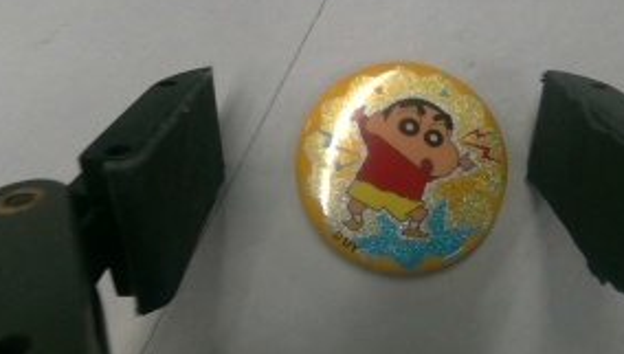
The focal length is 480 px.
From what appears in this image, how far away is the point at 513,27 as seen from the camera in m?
0.107

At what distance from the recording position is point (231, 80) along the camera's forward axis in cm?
10.8

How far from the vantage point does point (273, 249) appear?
4.02 inches

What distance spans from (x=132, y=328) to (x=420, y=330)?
0.192ft

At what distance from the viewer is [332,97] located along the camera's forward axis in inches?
4.01

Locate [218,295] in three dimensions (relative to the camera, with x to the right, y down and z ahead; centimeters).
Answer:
(-1.9, 2.4, 10.1)

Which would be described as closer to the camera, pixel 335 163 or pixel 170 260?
pixel 170 260

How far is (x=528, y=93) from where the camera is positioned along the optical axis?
0.344ft

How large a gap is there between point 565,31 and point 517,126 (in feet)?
0.088

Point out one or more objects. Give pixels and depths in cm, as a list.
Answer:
- round badge [403, 168]: 9.7 cm

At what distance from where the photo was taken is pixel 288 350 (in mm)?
99

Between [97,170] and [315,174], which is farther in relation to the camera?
[315,174]

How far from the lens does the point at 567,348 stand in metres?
0.097

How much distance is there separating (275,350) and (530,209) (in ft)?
0.201

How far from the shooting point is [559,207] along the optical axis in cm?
8.3

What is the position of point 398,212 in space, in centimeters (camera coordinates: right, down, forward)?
(1.8, 0.7, 9.6)
